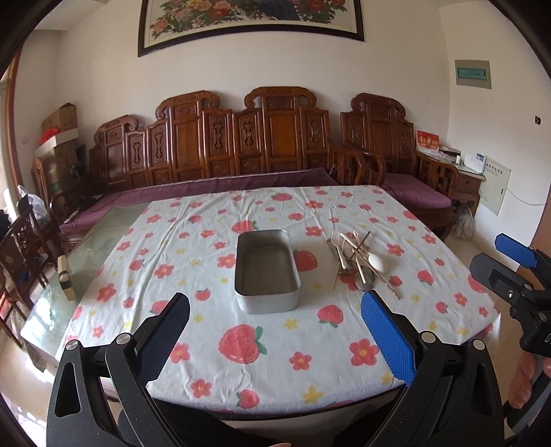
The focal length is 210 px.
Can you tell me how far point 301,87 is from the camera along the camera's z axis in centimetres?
127.0

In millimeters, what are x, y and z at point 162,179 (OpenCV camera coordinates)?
(-886, -430, 1450)

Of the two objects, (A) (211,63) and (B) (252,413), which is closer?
(B) (252,413)

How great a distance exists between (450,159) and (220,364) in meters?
2.150

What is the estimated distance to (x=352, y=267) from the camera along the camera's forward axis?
481 millimetres

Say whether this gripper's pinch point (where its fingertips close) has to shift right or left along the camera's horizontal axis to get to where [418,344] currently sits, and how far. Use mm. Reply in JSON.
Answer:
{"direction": "right", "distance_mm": 58}

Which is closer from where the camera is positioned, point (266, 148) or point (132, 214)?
point (132, 214)

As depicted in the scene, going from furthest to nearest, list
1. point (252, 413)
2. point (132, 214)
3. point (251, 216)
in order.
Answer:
point (132, 214)
point (251, 216)
point (252, 413)

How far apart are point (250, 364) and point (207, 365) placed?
0.074 m

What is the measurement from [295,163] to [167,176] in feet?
3.223

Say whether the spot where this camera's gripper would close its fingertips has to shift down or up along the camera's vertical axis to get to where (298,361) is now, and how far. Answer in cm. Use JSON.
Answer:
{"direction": "down", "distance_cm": 17.2}

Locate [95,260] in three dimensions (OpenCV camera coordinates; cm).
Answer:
(-60.0, 8.9, 51.4)

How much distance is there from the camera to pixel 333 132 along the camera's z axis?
147.0 centimetres

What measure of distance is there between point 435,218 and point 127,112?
8.088ft

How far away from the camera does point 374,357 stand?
28.7cm

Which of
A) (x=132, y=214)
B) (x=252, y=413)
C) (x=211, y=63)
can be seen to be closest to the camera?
(x=252, y=413)

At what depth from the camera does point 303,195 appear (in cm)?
84.0

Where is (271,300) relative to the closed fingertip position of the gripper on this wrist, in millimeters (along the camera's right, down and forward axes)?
(-7, 83, 232)

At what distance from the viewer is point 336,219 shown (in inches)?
26.70

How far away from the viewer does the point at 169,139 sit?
1.354 meters

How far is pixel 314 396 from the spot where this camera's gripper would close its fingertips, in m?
0.244

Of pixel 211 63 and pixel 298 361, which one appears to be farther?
pixel 211 63

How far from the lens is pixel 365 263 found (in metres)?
0.487

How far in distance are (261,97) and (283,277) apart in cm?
136.2

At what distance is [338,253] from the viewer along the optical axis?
20.70 inches

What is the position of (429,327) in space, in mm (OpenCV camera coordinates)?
(312, 189, 312)

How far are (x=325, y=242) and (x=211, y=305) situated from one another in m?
0.341
